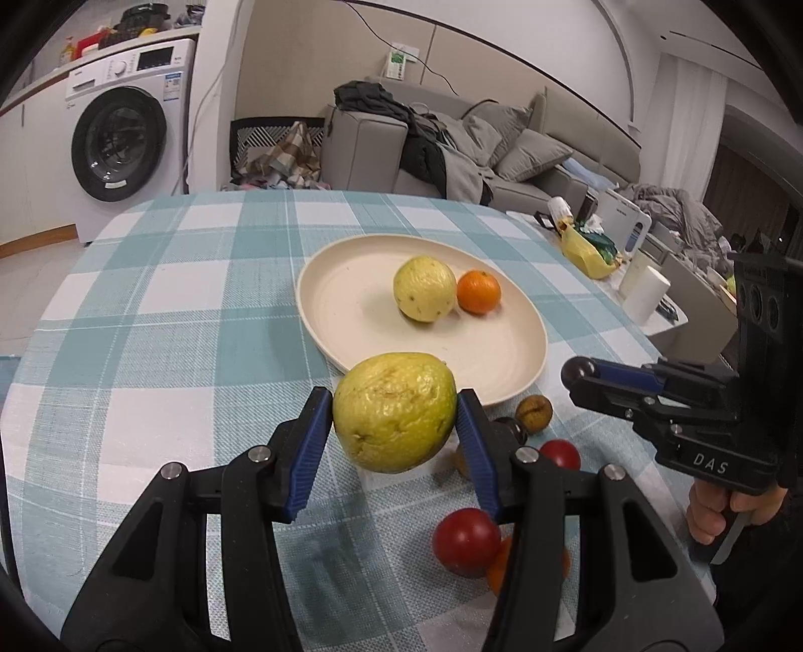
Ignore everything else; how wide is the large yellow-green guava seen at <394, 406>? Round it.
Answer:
about 4 cm
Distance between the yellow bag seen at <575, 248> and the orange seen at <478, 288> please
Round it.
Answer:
about 58 cm
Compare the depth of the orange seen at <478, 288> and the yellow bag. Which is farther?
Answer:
the yellow bag
